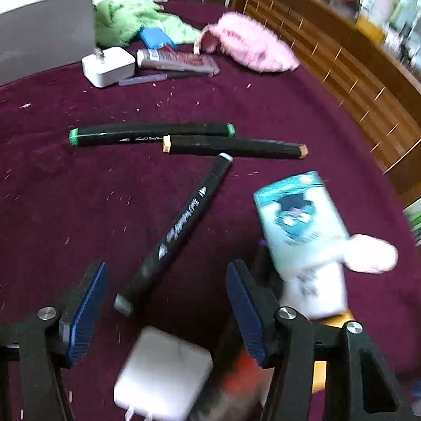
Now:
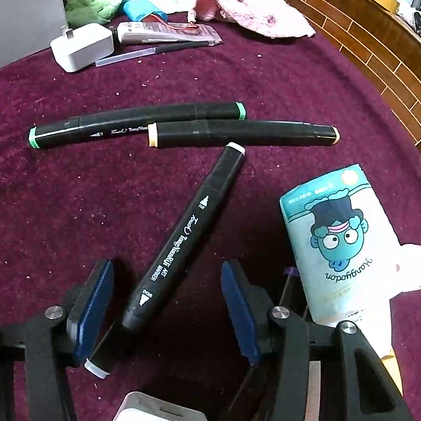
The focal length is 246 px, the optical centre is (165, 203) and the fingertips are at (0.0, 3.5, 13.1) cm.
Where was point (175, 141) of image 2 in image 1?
[182, 149]
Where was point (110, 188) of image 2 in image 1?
[132, 179]
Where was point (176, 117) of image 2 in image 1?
[184, 132]
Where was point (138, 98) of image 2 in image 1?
[153, 115]
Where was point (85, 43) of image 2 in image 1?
[113, 66]
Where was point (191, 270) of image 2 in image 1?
[191, 238]
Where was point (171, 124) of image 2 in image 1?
[180, 137]
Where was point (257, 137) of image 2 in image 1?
[241, 150]
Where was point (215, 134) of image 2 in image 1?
[211, 146]
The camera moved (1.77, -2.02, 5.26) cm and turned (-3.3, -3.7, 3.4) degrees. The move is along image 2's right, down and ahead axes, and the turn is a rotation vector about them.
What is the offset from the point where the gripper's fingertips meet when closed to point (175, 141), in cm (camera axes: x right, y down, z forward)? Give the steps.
Same point in image 1: (182, 149)
Lens distortion: small
With the camera's turn undone = (182, 149) rotated by (3.3, 3.7, -3.4) degrees = (195, 132)
Shift in x = 195 − 175 = 20 px
Pixels from centre = 195 − 165 = 30 px
Depth = (focal length × move right − pixels from centre × move ahead) ÷ shift = (246 × 1.77 − 30 × 5.26) ÷ 20 = (435.42 − 157.8) ÷ 20 = 277.62 ÷ 20 = 13.9 cm
Right of the camera = (x − centre x) × depth ÷ focal length = (175 − 165) × 13.9 ÷ 246 = 0.6 cm
Down from the camera = (y − centre y) × depth ÷ focal length = (141 − 203) × 13.9 ÷ 246 = -3.5 cm
From the fingertips = (right, down, depth) − fingertips = (0.6, -3.5, 13.9) − (0.0, 3.5, 13.1) = (0.6, -7.0, 0.8) cm
Between the fingers? no
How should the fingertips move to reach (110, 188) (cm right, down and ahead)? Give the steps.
Same point in image 1: (132, 179)
Lens distortion: small
With the camera's turn undone = (132, 179) rotated by (3.3, 3.7, -3.4) degrees = (146, 166)
Shift in x = 146 − 110 = 36 px
Pixels from centre = 146 − 165 = -19 px
Depth = (focal length × move right − pixels from centre × move ahead) ÷ shift = (246 × 1.77 − (-19) × 5.26) ÷ 36 = (435.42 − (-99.94)) ÷ 36 = 535.36 ÷ 36 = 14.9 cm
Right of the camera = (x − centre x) × depth ÷ focal length = (110 − 165) × 14.9 ÷ 246 = -3.3 cm
Down from the camera = (y − centre y) × depth ÷ focal length = (188 − 203) × 14.9 ÷ 246 = -0.9 cm
From the fingertips = (right, down, depth) − fingertips = (-3.3, -0.9, 14.9) − (0.0, 3.5, 13.1) = (-3.3, -4.4, 1.8) cm
Between the fingers? no
